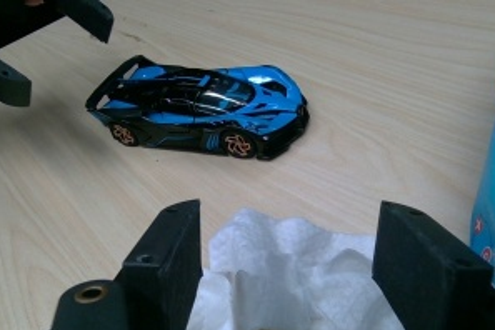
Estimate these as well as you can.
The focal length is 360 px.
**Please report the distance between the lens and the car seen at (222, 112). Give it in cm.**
22.2

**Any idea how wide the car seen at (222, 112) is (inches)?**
2.2

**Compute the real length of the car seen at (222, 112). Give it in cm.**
15.3

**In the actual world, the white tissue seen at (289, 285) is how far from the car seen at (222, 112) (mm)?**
127

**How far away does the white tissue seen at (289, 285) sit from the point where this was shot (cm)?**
13.4

